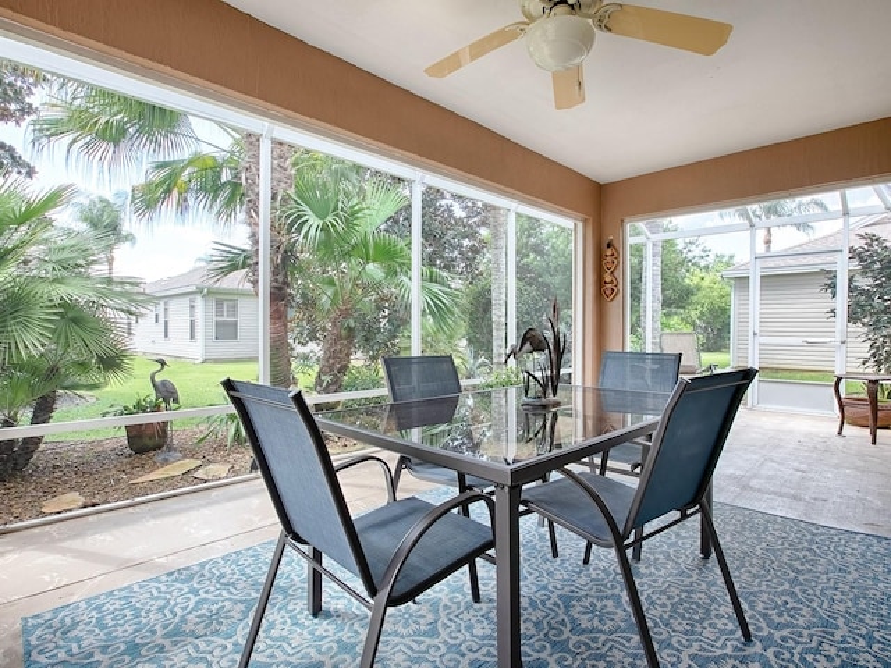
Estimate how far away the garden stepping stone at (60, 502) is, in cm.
266.4
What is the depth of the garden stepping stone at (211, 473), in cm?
327.5
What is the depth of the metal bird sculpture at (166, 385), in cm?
291.6
